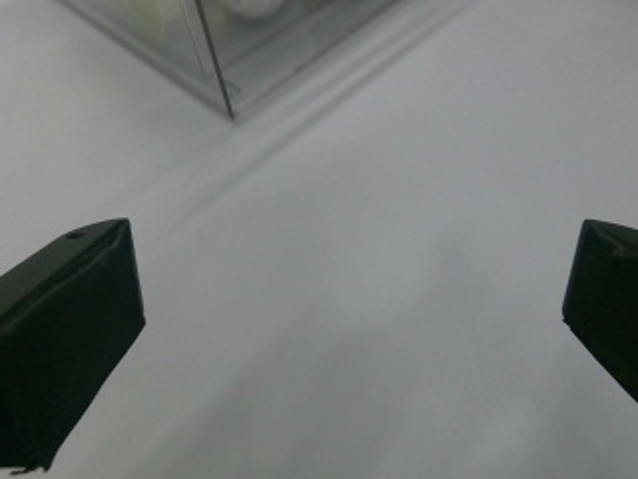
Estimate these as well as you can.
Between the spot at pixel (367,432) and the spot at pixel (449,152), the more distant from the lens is the spot at pixel (449,152).
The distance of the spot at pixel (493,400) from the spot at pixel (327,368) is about 51 millimetres.
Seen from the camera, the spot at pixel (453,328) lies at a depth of 140 millimetres.
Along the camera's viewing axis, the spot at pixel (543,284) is 147 millimetres out.
